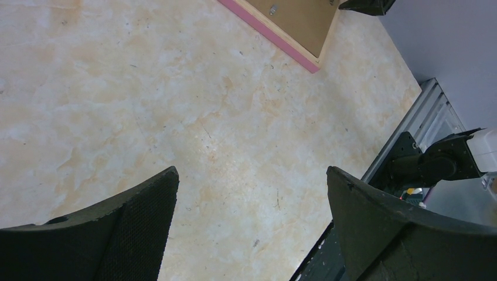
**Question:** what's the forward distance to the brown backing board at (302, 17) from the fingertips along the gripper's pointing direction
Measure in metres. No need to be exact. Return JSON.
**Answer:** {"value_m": 0.37}

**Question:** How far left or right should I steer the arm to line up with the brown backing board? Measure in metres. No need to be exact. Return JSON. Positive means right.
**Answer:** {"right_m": 0.09}

